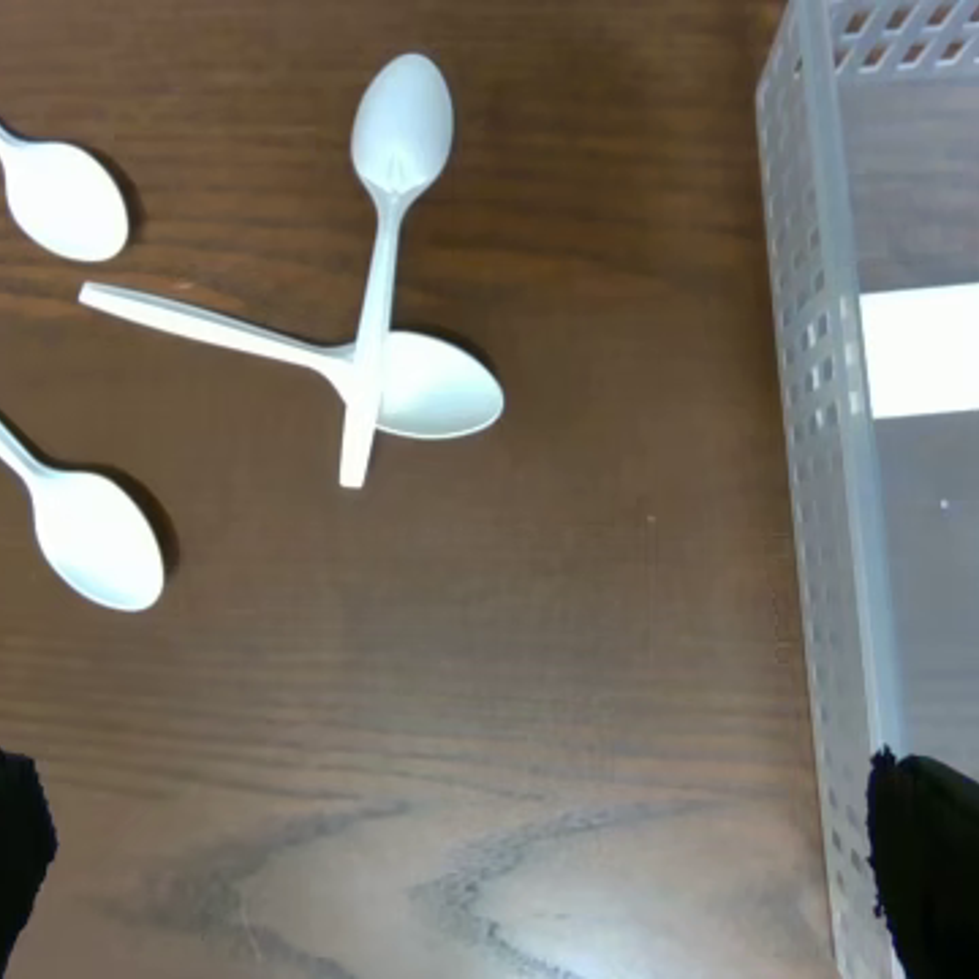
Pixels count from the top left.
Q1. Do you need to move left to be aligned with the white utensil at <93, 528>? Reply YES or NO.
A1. YES.

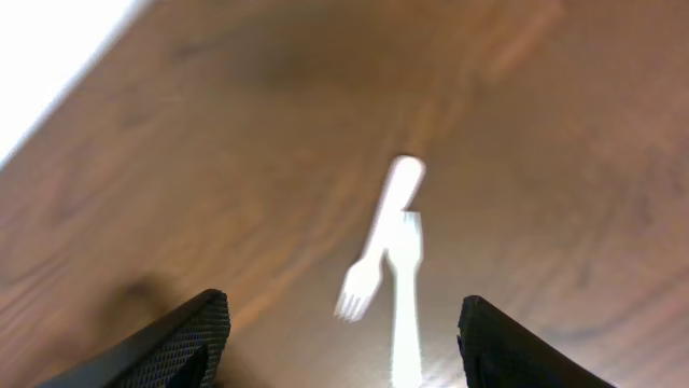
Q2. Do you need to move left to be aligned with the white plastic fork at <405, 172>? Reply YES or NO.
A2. NO.

